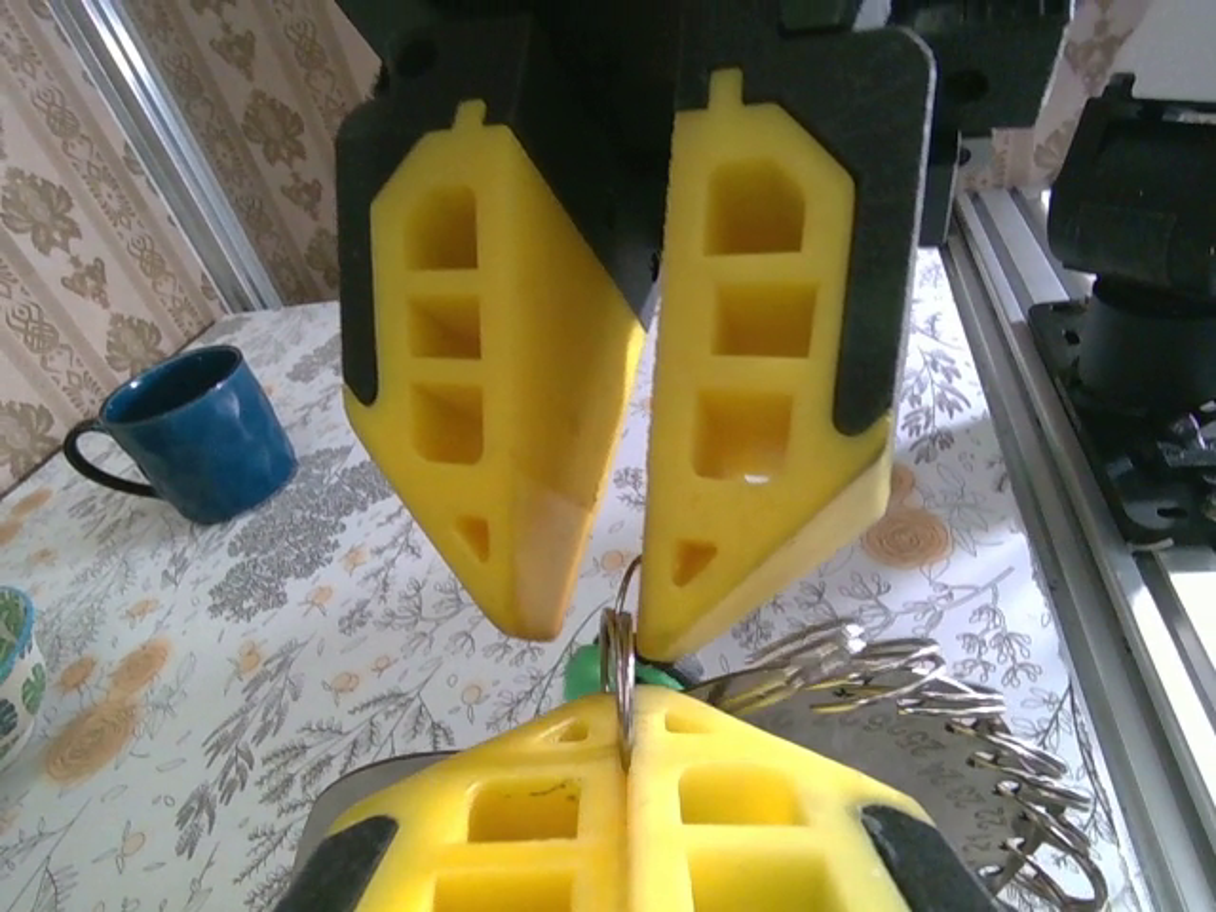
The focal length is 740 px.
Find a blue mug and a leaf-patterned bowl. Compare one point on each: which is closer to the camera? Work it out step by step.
Blue mug: pixel (196, 422), depth ~ 43.2 cm
Leaf-patterned bowl: pixel (23, 673), depth ~ 33.7 cm
Compare the depths: 33.7 < 43.2
Closer to the camera: leaf-patterned bowl
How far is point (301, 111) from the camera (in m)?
0.689
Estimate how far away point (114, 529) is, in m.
0.499
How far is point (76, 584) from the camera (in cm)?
45.9
